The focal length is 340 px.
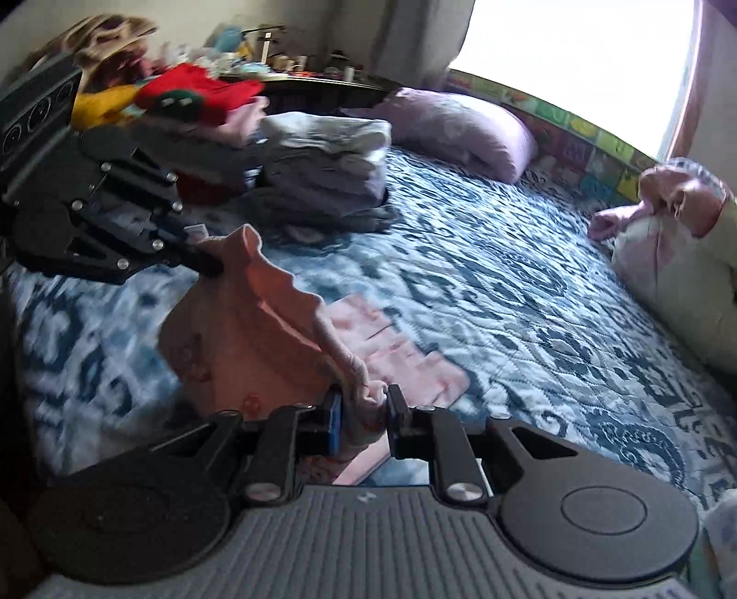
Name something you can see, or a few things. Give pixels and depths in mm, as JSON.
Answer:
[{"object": "bedspread", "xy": [506, 300], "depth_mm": 498}, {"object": "purple pillow", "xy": [460, 129], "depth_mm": 1093}]

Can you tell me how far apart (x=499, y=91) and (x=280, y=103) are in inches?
48.04

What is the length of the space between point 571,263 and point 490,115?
78.9 cm

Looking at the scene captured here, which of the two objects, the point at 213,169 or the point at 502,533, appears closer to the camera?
the point at 502,533

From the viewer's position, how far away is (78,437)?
20.6 cm

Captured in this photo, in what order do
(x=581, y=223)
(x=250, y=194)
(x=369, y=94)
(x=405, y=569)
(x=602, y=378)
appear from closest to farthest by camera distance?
(x=405, y=569), (x=602, y=378), (x=250, y=194), (x=581, y=223), (x=369, y=94)

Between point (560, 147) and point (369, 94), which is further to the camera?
point (369, 94)

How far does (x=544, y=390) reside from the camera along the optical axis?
0.366 m

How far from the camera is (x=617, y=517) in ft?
0.134

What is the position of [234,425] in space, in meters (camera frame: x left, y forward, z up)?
(0.031, 0.076, -0.027)

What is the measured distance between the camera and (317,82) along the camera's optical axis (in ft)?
4.582

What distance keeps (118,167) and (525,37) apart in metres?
1.910

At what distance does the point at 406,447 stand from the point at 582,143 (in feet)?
5.734

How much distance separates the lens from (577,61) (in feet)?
3.599

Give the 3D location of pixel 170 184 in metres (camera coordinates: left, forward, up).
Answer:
(0.137, 0.207, 0.091)

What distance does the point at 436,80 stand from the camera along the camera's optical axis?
149.5 centimetres

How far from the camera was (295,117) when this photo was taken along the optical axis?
50.8cm

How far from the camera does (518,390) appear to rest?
35.7 cm
